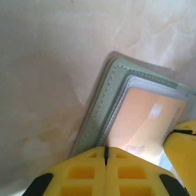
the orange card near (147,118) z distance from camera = 9.8 cm
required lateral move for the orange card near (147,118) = Right
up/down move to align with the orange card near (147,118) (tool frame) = Up by 1.6 cm
